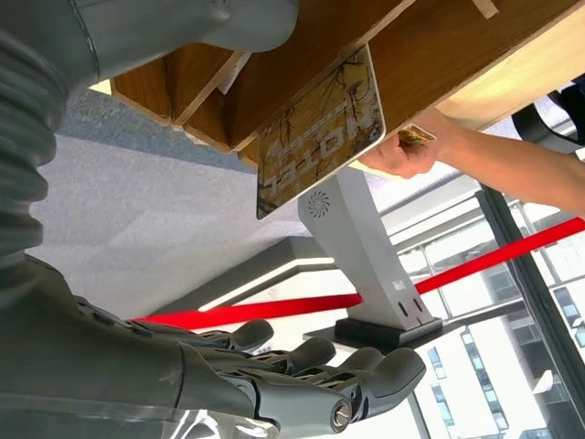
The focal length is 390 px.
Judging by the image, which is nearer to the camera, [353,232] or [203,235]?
[353,232]

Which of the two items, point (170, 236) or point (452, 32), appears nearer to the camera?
point (452, 32)

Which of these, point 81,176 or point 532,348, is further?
point 532,348

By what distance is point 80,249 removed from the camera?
7.984 feet

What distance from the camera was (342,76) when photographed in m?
0.129

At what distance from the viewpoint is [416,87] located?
0.138 meters

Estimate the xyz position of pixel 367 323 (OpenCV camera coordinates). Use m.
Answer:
(0.233, 0.320, 1.202)

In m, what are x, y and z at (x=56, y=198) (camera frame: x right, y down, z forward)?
(-1.090, -0.099, 1.863)

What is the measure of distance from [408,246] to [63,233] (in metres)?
3.046

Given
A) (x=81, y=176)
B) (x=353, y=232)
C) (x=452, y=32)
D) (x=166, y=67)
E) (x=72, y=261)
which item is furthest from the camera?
(x=72, y=261)

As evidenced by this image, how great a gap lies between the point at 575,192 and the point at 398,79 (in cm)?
49.7

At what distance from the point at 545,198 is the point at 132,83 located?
1.769 ft

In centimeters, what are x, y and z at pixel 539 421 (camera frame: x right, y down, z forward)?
(188.2, 153.5, 286.5)

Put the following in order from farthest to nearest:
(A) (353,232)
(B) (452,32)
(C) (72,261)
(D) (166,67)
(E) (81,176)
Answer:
1. (C) (72,261)
2. (E) (81,176)
3. (A) (353,232)
4. (D) (166,67)
5. (B) (452,32)

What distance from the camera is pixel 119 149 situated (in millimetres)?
1663

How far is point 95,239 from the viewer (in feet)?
7.774

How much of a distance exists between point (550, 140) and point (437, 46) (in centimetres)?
82.6

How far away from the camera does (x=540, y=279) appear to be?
9.277 feet

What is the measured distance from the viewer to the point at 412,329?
114.4 cm

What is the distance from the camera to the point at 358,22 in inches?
4.87

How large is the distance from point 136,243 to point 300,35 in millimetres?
2650

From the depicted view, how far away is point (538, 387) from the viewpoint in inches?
113.82
